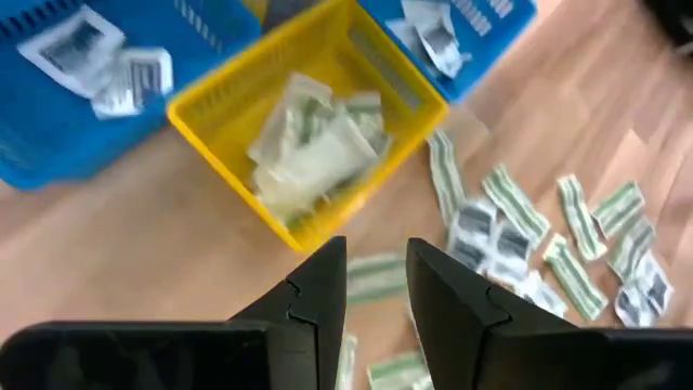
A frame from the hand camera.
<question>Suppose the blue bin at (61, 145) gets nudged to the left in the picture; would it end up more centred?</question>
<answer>No</answer>
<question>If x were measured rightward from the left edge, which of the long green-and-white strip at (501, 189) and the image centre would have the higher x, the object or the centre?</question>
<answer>The object</answer>
